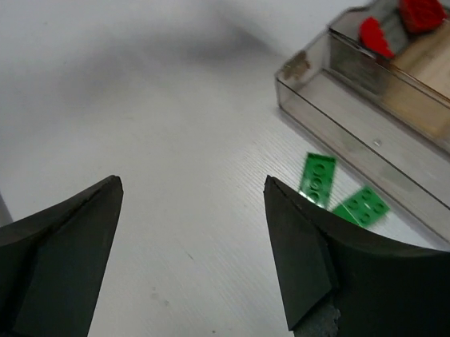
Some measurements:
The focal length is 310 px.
If something is placed just right of the long green brick near [320, 167] in the picture, is it on the side of the long green brick near [320, 167] that faces the red lego near [423, 13]? yes
Counting pixel columns from the left edge, does the red lego near [423, 13] sit in a lower-numbered column than the long green brick near [320, 167]? no
If the image is read out row by row starting from the top, is the long green brick near [320, 167] reached before the red lego near [423, 13]? no
